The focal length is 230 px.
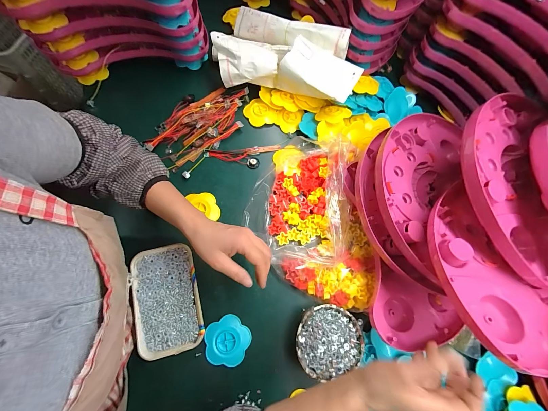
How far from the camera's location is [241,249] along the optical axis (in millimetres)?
340

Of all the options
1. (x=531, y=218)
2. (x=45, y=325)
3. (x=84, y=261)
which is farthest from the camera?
(x=531, y=218)

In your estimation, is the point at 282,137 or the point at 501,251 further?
the point at 282,137

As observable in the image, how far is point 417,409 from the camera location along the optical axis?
24.7 cm

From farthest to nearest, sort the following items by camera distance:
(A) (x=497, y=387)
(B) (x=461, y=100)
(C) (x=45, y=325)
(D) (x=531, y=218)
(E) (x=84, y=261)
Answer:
(B) (x=461, y=100)
(A) (x=497, y=387)
(D) (x=531, y=218)
(E) (x=84, y=261)
(C) (x=45, y=325)

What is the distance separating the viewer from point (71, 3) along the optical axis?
0.430 metres

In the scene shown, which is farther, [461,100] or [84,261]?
[461,100]

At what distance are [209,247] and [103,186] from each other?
0.191 metres

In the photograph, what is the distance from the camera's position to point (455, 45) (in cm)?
51.5

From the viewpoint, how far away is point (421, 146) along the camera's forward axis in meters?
0.460

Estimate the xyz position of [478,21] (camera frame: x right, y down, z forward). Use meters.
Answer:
(0.400, -0.359, 0.459)

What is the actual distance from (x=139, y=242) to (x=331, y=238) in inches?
14.89

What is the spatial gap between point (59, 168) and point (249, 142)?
0.349m

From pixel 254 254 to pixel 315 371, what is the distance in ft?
0.742

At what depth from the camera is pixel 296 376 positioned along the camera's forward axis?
0.404 metres

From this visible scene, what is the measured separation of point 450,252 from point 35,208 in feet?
1.592

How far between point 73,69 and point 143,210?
1.188 ft

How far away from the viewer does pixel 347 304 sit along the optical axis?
424 millimetres

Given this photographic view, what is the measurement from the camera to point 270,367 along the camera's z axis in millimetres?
412

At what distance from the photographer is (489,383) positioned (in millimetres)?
439

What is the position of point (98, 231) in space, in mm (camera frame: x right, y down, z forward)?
(-206, 30, 276)

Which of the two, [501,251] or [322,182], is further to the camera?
[322,182]

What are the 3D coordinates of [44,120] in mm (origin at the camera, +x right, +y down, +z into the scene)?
(-255, -95, 261)
